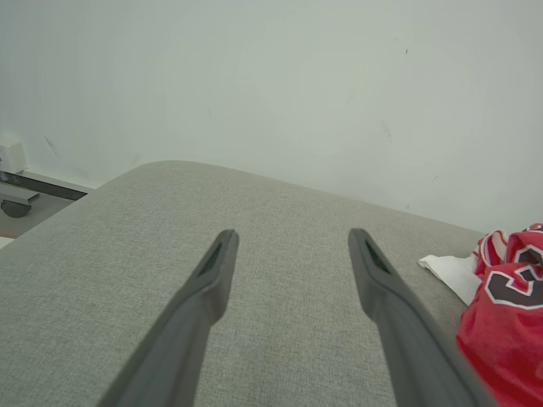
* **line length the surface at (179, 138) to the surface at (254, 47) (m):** 0.292
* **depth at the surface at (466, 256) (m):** 0.339
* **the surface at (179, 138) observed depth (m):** 0.723
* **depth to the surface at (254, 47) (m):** 0.595
